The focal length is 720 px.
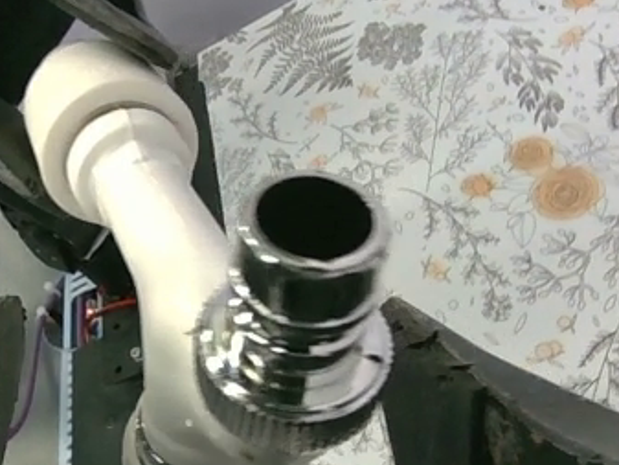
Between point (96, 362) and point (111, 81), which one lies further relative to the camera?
point (96, 362)

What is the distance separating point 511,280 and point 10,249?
483mm

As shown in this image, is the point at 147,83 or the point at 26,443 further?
the point at 26,443

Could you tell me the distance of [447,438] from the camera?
0.358 ft

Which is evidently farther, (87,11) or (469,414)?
(87,11)

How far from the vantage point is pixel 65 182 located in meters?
0.153

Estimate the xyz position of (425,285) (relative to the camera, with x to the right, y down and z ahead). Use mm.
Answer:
(72, 34, 474)

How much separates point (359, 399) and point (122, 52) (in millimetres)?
107

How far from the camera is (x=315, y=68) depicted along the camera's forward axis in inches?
25.30

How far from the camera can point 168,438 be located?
105mm

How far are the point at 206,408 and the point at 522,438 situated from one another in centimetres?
4.0

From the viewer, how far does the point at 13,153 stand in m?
0.167

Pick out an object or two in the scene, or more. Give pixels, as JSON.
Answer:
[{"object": "chrome spout", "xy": [309, 267]}]

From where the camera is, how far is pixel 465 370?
0.106m

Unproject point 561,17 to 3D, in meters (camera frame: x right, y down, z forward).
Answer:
(0.182, -0.157, 0.554)

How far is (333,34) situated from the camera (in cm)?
66.1

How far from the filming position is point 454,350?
115 mm

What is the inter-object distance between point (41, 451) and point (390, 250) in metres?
0.300
